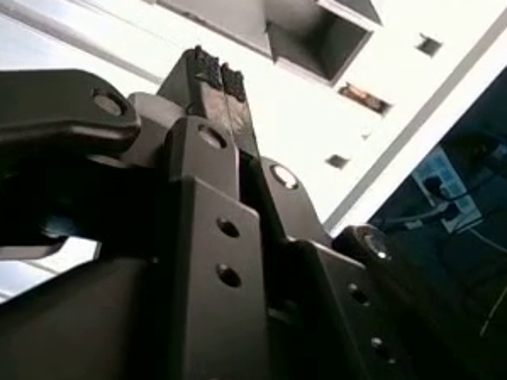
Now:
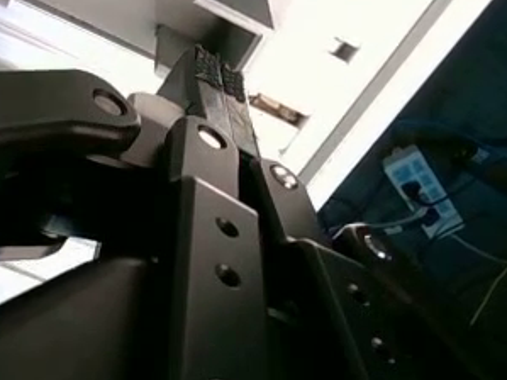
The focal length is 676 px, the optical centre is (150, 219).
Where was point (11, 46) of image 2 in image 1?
[132, 41]
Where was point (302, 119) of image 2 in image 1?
[386, 108]
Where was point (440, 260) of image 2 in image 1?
[458, 254]
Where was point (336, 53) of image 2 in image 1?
[421, 48]
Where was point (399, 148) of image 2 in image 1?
hidden
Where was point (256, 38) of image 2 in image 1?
[367, 34]
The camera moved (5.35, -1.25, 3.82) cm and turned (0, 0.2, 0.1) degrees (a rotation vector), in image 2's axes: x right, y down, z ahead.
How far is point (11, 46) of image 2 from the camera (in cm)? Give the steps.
In image 1: (132, 41)
Lens distortion: small
Without the rotation = (132, 41) rotated by (0, -0.2, -0.1) degrees = (129, 41)
Disparity in x = 129 - 11 = 118 px
Pixels from centre = 129 - 150 = -21 px
Depth = (focal length * move right - pixels from centre * move ahead) / disparity = (676 * 5.35 - (-21) * 3.82) / 118 = (3616.6 - (-80.22)) / 118 = 3696.82 / 118 = 31.3 cm
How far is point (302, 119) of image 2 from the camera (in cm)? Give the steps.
In image 1: (386, 108)
Lens distortion: small
Without the rotation = (386, 108) rotated by (0, -0.2, -0.1) degrees = (383, 108)
Disparity in x = 383 - 302 = 81 px
Pixels from centre = 383 - 150 = 233 px
Depth = (focal length * move right - pixels from centre * move ahead) / disparity = (676 * 5.35 - 233 * 3.82) / 81 = (3616.6 - 890.06) / 81 = 2726.54 / 81 = 33.7 cm
